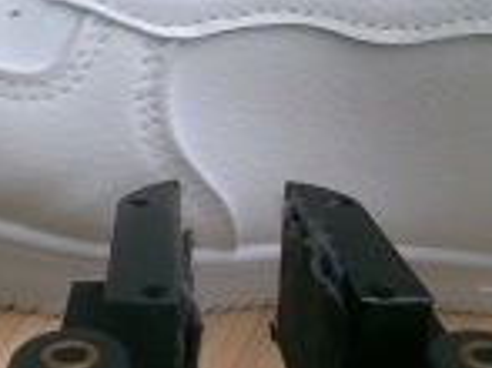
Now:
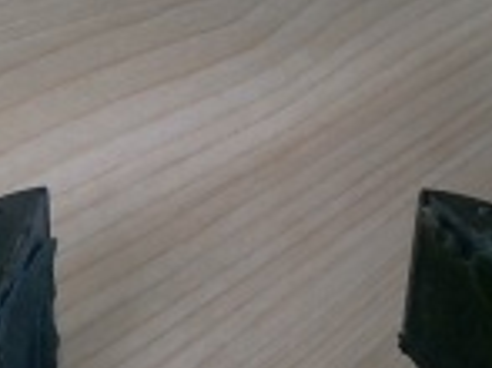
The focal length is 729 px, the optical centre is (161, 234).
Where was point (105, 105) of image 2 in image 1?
out of view
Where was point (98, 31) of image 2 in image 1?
out of view
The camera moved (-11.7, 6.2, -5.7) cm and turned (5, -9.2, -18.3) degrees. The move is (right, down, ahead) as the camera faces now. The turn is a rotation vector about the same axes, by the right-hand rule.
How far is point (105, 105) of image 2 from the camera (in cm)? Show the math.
In image 1: out of view, so can't triangulate
Depth ~ 17.0 cm
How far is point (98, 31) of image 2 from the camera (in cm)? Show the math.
In image 1: out of view, so can't triangulate
Depth ~ 17.8 cm
